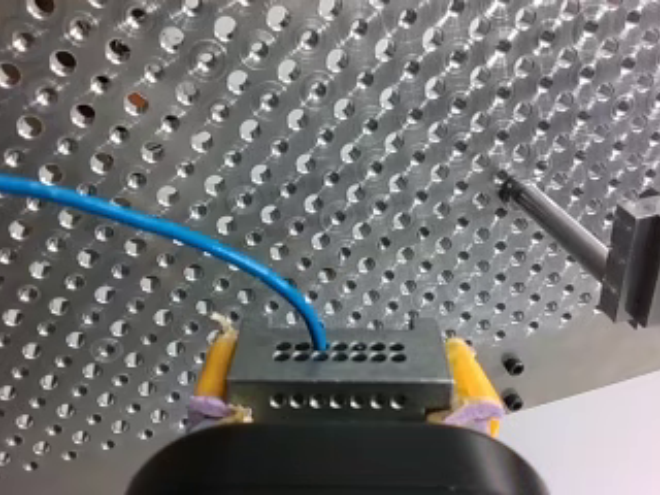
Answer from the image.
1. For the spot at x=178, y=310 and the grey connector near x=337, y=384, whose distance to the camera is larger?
the spot at x=178, y=310
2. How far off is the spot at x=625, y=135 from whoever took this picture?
29.9 cm
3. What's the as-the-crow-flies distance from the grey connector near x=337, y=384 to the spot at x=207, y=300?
19.3 cm
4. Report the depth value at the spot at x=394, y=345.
12.2 cm
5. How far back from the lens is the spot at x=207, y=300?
29.4 cm
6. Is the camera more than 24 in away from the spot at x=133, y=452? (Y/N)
N
